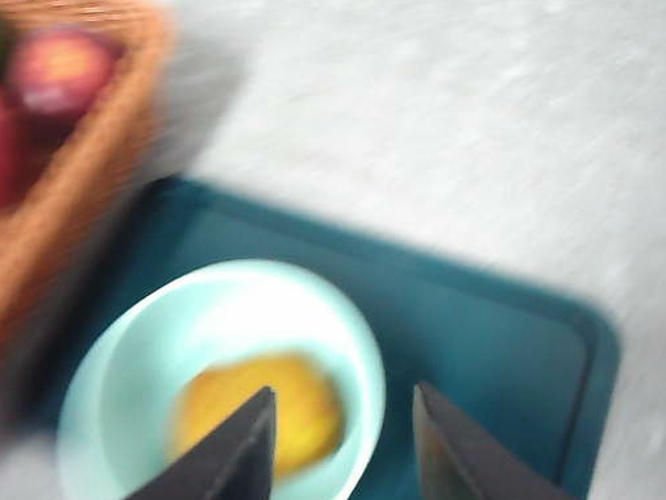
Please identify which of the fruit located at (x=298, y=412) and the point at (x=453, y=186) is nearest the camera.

fruit located at (x=298, y=412)

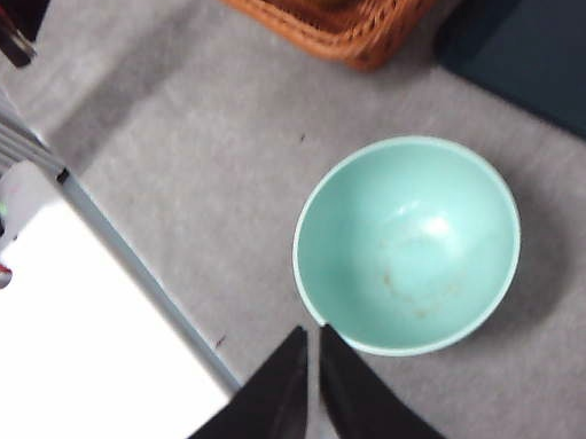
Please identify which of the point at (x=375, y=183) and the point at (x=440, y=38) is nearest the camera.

point at (x=375, y=183)

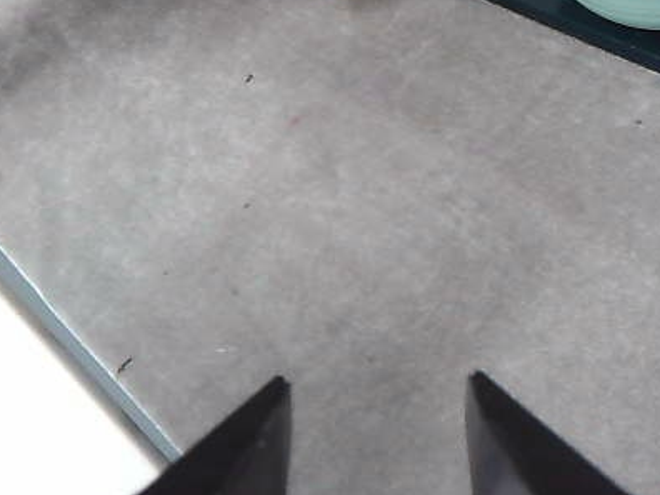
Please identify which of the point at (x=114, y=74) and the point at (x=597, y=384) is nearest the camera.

point at (x=597, y=384)

